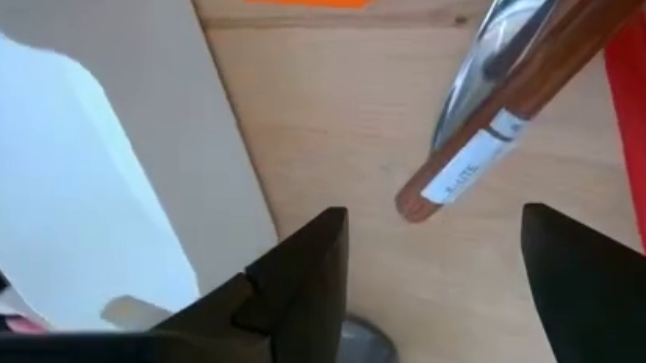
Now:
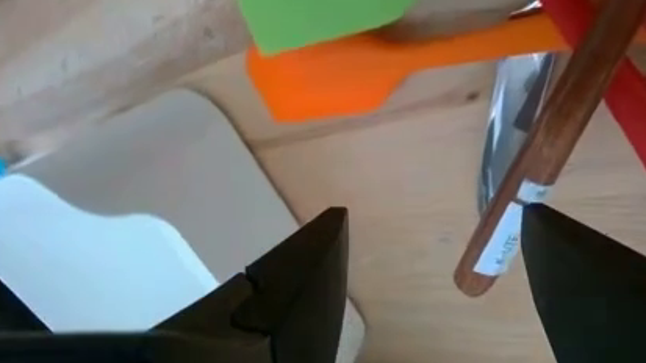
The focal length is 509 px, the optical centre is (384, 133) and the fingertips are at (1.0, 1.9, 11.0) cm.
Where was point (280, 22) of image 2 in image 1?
out of view
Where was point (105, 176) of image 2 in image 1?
out of view
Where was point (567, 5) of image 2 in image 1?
out of view
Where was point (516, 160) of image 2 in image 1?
[491, 95]
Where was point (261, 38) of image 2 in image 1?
out of view
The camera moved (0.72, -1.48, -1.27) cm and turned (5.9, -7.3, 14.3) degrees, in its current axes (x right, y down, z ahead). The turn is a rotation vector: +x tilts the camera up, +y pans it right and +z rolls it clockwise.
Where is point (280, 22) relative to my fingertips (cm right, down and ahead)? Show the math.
Same point in image 1: out of view, so can't triangulate
Depth: about 15.7 cm
Right of the camera = (x - centre x) * depth / focal length = (280 - 384) * 15.7 / 509 = -3.2 cm
Down from the camera = (y - centre y) * depth / focal length = (22 - 133) * 15.7 / 509 = -3.4 cm
From the fingertips = (right, down, depth) - fingertips = (-3.2, -3.4, 15.7) - (1.0, 1.9, 11.0) = (-4.2, -5.3, 4.7) cm
Is that point where the fingertips would close? no
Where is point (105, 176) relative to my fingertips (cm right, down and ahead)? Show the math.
Same point in image 1: out of view, so can't triangulate
Depth: about 18.8 cm
Right of the camera = (x - centre x) * depth / focal length = (105 - 384) * 18.8 / 509 = -10.3 cm
Down from the camera = (y - centre y) * depth / focal length = (176 - 133) * 18.8 / 509 = 1.6 cm
From the fingertips = (right, down, depth) - fingertips = (-10.3, 1.6, 18.8) - (1.0, 1.9, 11.0) = (-11.3, -0.3, 7.8) cm
Is that point where the fingertips would close? no
